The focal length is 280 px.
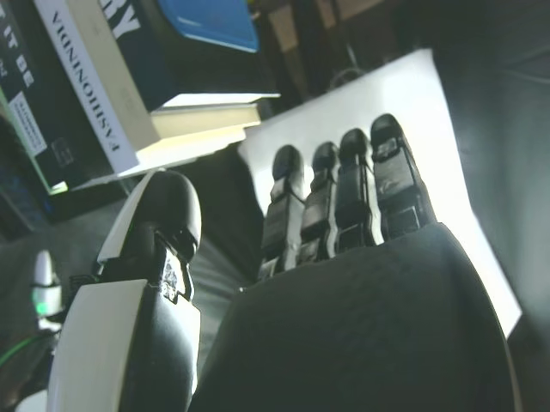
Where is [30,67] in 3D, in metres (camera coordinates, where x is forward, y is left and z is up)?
(0.229, 0.220, 0.127)

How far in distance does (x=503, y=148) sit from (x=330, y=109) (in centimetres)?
42.6

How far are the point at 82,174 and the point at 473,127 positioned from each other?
0.768 m

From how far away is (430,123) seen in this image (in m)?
0.711

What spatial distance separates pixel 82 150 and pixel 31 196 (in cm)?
45.7

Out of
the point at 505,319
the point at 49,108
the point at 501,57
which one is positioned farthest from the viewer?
the point at 505,319

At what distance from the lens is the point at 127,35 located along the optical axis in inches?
8.56

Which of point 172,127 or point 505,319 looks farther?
point 505,319

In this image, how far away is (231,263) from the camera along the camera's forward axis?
1.171 meters

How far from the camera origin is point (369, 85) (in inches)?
28.36

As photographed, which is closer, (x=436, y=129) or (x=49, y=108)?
(x=49, y=108)

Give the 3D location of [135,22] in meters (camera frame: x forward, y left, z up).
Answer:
(0.213, 0.121, 0.150)

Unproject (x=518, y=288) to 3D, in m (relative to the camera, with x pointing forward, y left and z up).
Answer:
(0.740, -0.594, -0.185)

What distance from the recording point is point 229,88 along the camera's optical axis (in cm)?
27.4

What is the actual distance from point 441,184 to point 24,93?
83.1 cm

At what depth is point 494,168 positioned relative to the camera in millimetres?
663

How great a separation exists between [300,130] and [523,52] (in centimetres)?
53.6

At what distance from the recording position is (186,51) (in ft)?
0.777

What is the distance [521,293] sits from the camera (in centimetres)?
73.8

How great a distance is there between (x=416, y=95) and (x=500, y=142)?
0.219 metres

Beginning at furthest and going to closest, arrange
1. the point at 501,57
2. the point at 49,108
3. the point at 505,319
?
the point at 505,319, the point at 501,57, the point at 49,108

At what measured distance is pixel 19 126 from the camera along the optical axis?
0.245 metres
